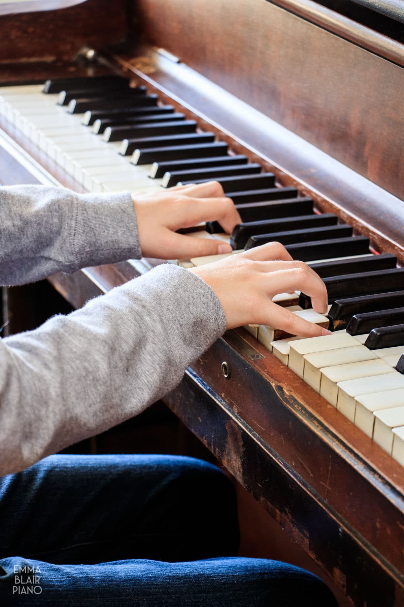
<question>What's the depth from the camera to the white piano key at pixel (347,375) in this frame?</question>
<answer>~71.2 centimeters</answer>
